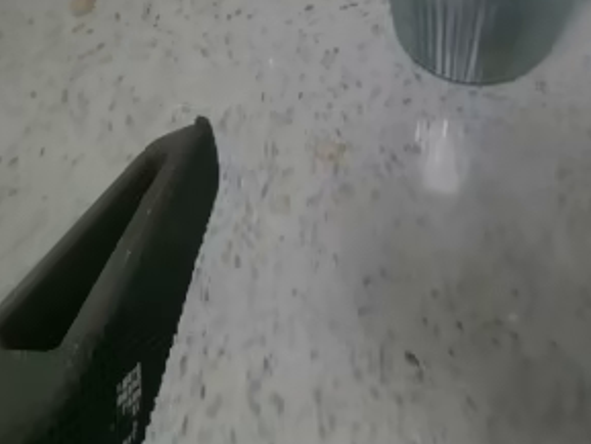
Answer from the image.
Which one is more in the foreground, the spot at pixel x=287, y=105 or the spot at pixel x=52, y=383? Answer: spot at pixel x=52, y=383
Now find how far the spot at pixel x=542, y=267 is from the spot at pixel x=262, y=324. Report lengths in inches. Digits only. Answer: 4.1
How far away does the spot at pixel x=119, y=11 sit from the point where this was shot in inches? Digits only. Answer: 11.9
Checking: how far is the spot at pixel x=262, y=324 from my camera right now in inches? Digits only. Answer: 9.7
